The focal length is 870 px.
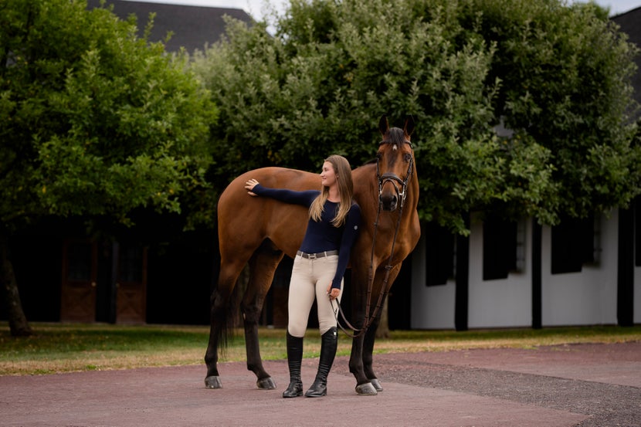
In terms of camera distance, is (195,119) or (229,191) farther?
(195,119)

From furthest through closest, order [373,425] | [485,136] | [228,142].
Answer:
[228,142], [485,136], [373,425]

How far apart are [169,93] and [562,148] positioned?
8.13 m

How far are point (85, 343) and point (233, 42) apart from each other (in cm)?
775

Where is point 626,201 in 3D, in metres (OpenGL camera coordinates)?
(6.45, 0.26, -18.39)

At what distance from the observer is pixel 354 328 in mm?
7488

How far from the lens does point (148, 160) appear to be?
15.3 meters

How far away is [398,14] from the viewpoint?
1741cm

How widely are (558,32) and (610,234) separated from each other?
17.0 ft

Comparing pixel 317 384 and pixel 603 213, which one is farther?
pixel 603 213

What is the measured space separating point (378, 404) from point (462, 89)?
10261 mm

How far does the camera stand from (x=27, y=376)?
9680mm

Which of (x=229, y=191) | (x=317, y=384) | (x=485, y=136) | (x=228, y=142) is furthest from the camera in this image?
(x=228, y=142)

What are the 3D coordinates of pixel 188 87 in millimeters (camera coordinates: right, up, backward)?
(-2574, 2461, -17078)

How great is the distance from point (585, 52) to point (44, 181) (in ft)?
36.9

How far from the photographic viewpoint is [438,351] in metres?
13.4

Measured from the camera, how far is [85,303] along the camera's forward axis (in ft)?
92.7

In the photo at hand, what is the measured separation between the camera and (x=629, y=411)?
6562 mm

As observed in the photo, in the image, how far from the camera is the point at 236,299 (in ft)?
29.4

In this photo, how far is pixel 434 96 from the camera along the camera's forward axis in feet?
52.7

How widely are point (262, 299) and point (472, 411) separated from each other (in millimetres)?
2998

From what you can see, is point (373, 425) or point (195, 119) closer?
point (373, 425)

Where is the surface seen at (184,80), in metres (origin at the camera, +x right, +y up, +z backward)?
(-2.66, 2.61, -17.14)
